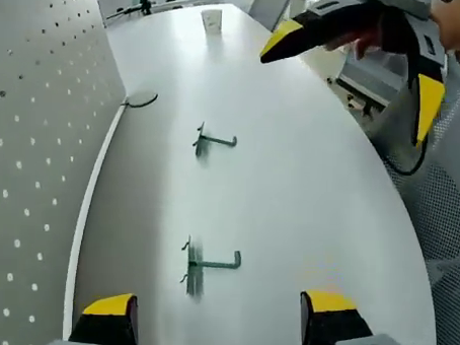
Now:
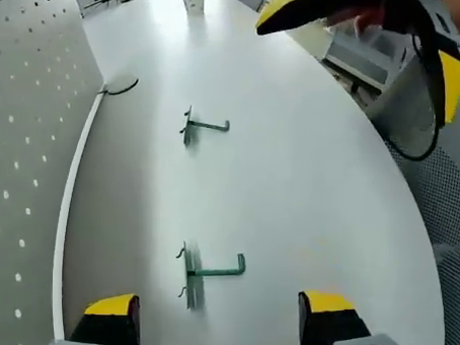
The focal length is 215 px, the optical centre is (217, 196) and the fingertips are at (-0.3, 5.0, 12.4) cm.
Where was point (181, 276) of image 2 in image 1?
[184, 266]
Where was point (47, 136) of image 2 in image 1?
[66, 155]
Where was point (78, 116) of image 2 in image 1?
[101, 126]
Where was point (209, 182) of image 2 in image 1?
[215, 189]
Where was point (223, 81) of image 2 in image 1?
[235, 100]
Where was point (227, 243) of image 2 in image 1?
[228, 243]
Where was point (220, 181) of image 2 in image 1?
[225, 189]
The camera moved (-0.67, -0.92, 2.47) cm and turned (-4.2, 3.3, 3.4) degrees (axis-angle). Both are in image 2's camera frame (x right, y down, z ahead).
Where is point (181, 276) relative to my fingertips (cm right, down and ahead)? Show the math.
Same point in image 1: (184, 266)
Lens distortion: small
With the camera's turn undone = (184, 266) rotated by (4.2, -3.3, -3.4) degrees = (176, 252)
Disparity in y = 252 - 276 = -24 px
Pixels from centre = 252 - 196 = 56 px
Depth = (focal length * move down - pixels from centre * move ahead) / disparity = (215 * (-0.92) - 56 * 2.47) / (-24) = (-197.8 - 138.32) / (-24) = -336.12 / (-24) = 14.0 cm
Right of the camera: about -2.5 cm
Down from the camera: about 5.5 cm
From the fingertips = (right, down, depth) - fingertips = (-2.5, 5.5, 14.0) - (-0.3, 5.0, 12.4) = (-2.2, 0.5, 1.6) cm
If I closed now, would that point be between the fingertips? no
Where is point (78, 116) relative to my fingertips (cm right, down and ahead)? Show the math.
Same point in image 1: (101, 126)
Lens distortion: too large to triangulate
Depth: about 20.1 cm
Right of the camera: about -16.3 cm
Down from the camera: about -9.4 cm
From the fingertips = (right, down, depth) - fingertips = (-16.3, -9.4, 20.1) - (-0.3, 5.0, 12.4) = (-16.0, -14.4, 7.7) cm
If I closed now, would that point be between the fingertips? no
